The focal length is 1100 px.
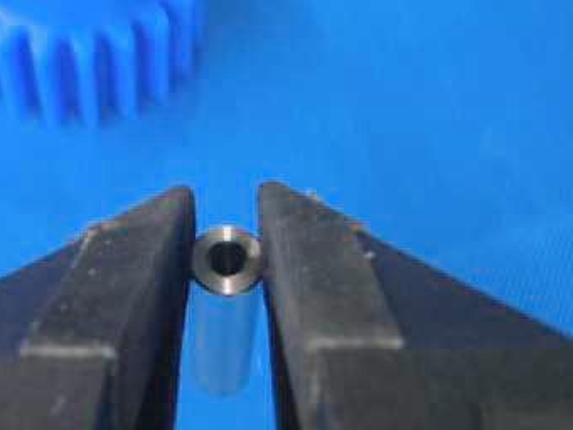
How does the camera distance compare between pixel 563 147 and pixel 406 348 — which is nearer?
pixel 406 348

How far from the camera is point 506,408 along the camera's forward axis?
85mm

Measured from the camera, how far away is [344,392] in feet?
0.30

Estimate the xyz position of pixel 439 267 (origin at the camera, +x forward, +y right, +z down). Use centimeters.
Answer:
(25.2, 3.5, 1.2)

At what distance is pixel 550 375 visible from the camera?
0.296ft

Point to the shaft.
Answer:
(230,321)

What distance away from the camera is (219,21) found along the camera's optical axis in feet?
0.92

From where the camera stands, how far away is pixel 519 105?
0.28m

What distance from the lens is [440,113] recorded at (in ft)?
0.90

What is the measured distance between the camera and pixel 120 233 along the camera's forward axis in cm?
13.1

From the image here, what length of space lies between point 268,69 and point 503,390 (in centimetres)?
19.5

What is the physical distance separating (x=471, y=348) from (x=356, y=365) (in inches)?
0.40

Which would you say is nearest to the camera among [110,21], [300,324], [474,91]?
[300,324]

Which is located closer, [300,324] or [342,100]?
[300,324]

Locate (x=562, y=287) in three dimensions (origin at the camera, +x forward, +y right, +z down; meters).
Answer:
(0.252, 0.062, 0.016)

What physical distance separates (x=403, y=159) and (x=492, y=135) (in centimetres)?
2.4

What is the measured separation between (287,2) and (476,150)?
6.3cm

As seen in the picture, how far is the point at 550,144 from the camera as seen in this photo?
0.27m
